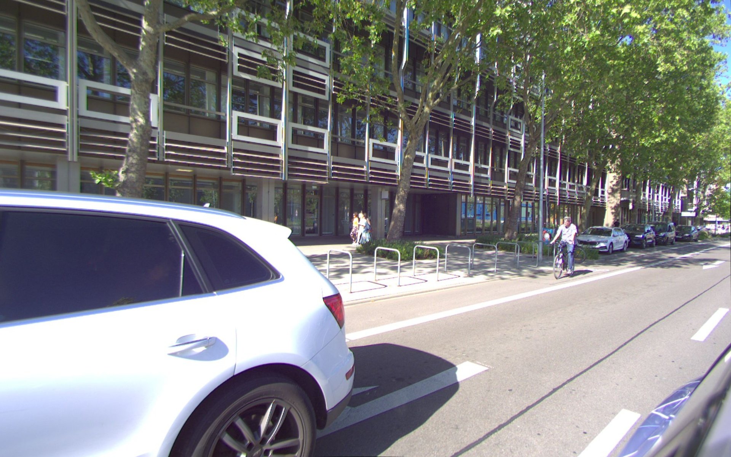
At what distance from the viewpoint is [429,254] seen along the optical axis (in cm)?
1522

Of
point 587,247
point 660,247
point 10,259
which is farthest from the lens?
point 660,247

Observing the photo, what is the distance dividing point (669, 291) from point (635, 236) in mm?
19810

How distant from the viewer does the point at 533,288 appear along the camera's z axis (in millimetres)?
8915

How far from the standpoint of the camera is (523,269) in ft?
41.0

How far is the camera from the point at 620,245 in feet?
69.3

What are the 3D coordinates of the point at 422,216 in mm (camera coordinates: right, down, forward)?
(4849, -585, 29540)

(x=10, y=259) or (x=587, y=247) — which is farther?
(x=587, y=247)

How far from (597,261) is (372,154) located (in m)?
12.1

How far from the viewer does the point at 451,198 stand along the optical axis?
27.6m

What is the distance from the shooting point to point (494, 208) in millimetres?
30819

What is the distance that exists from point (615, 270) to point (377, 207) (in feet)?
41.9

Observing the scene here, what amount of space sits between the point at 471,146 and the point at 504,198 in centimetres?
821

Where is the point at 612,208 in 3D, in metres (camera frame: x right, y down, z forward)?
(30.56, -1.88, 45.96)

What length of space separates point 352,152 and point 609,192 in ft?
130

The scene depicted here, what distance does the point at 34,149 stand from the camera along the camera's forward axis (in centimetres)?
1202

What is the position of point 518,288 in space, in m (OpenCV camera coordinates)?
(3.72, 1.46, 8.91)

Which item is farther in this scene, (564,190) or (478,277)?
(564,190)

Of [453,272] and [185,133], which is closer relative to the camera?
[453,272]

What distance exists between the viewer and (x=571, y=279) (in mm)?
10468

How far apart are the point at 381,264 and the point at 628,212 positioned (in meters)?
47.6

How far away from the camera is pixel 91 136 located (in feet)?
42.7

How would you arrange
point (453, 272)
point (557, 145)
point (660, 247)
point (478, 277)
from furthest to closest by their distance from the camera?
1. point (557, 145)
2. point (660, 247)
3. point (453, 272)
4. point (478, 277)
